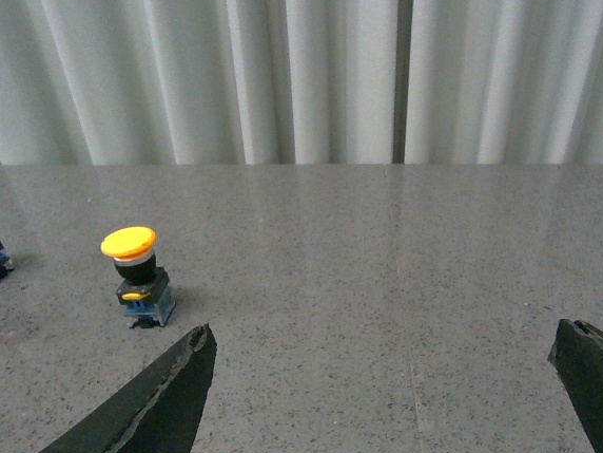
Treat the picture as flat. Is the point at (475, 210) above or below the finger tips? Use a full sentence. In the picture, the point at (475, 210) is above the finger tips.
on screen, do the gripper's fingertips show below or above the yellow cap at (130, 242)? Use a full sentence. In the image, the gripper's fingertips are below the yellow cap at (130, 242).
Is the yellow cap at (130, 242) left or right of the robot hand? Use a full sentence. In this image, the yellow cap at (130, 242) sits on the gripper's left.
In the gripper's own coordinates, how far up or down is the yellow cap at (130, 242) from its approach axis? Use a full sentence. The up/down offset of the yellow cap at (130, 242) from the tool axis, in the gripper's frame, is 8.9cm down.
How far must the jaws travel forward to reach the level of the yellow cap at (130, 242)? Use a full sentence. The gripper's remaining advance to be level with the yellow cap at (130, 242) is 19.7cm.
